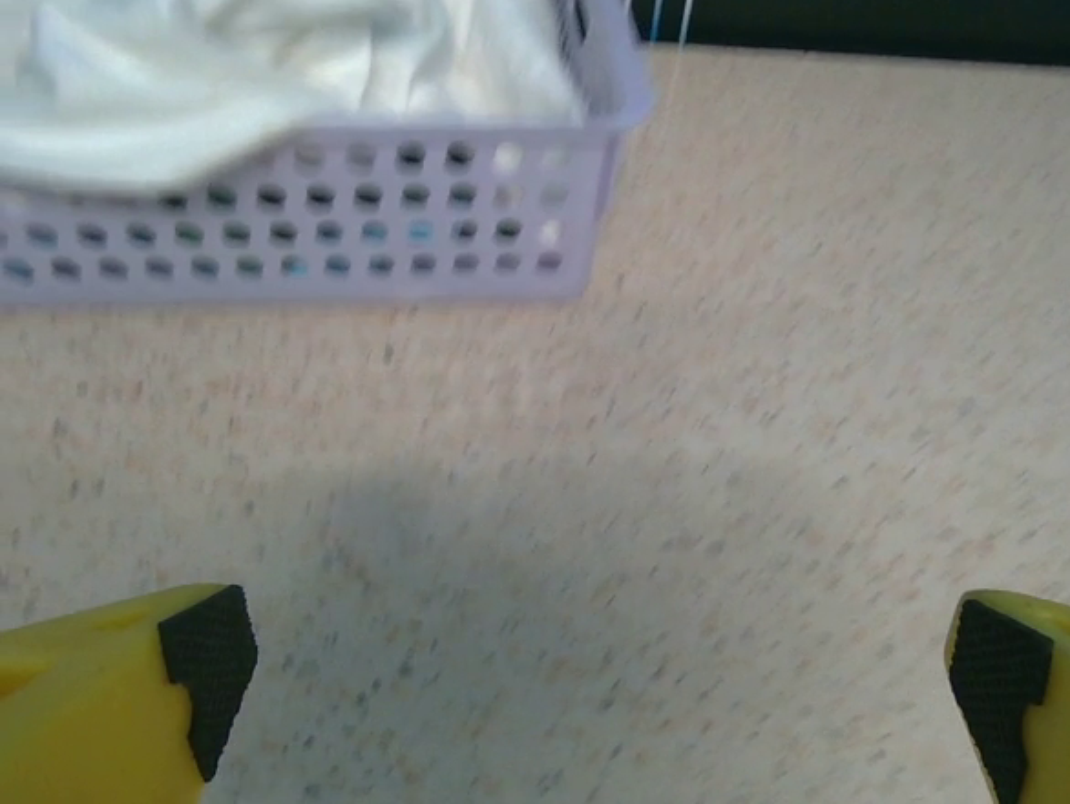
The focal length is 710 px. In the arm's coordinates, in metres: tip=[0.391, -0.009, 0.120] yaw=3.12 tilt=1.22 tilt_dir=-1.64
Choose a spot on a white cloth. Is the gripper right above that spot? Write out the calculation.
White cloth: at (165, 50)
Spot straight below the gripper: (549, 798)
Offset right in the image ≈ -0.112 m
Offset up in the image ≈ 0.146 m
Image right, in the arm's axes = (cos(yaw), sin(yaw)) = (cos(3.12), sin(3.12)) = (-1.000, 0.022)
Image up, in the arm's axes = (-sin(yaw), cos(yaw)) = (-0.022, -1.000)
Move = offset right × image right + offset up × image up = -0.112 × (-1.000, 0.022) + 0.146 × (-0.022, -1.000) = (0.109, -0.148) m
Target = tip + move = (0.391, -0.009) + (0.109, -0.148) = (0.500, -0.157) m
Distance to move = √(0.109² + (-0.148)²) = 0.184 m
Lined up (within 0.02 m)? 0.184 ≥ 0.02, so no
